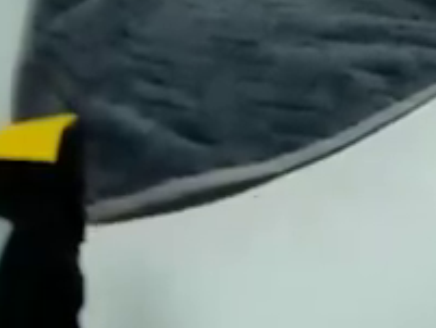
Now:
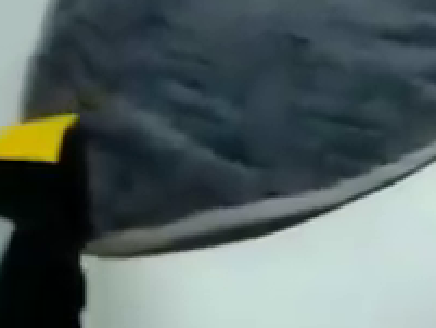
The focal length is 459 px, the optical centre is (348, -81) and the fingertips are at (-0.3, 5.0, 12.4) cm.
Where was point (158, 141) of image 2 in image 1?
[130, 128]
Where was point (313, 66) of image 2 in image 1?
[260, 62]
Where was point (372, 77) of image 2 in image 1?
[311, 69]
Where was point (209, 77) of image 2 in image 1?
[170, 75]
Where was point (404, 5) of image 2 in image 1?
[344, 8]
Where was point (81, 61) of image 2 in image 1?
[62, 70]
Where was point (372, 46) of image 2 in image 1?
[312, 44]
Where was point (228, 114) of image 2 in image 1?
[188, 103]
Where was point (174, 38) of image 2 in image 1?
[139, 45]
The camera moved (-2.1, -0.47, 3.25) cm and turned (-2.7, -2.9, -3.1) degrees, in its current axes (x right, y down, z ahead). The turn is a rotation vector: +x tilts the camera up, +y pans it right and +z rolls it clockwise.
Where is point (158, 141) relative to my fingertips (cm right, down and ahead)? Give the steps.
Match in image 1: (130, 128)
Lens distortion: large, but it has little effect on this depth
Corrected for the turn = (130, 128) rotated by (2.7, 2.9, 3.1) degrees = (152, 87)
Shift in y = 87 − 141 = -54 px
Pixels from centre = 87 − (-81) = 168 px
Depth = (focal length × move down − pixels from centre × move ahead) ÷ shift = (459 × (-0.47) − 168 × 3.25) ÷ (-54) = (-215.73 − 546) ÷ (-54) = -761.73 ÷ (-54) = 14.1 cm
Right of the camera ≈ -6.8 cm
Down from the camera ≈ 8.0 cm
Offset = (right, down, depth) − fingertips = (-6.8, 8.0, 14.1) − (-0.3, 5.0, 12.4) = (-6.5, 3.0, 1.7) cm
Would closing now pinch that exact spot? no
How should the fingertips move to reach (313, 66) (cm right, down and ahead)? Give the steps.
Match in image 1: (260, 62)
Lens distortion: too large to triangulate
Depth by eye ≈ 19.1 cm
Right of the camera ≈ -1.5 cm
Down from the camera ≈ 6.3 cm
Offset = (right, down, depth) − fingertips = (-1.5, 6.3, 19.1) − (-0.3, 5.0, 12.4) = (-1.2, 1.3, 6.7) cm
Would closing now pinch that exact spot? no
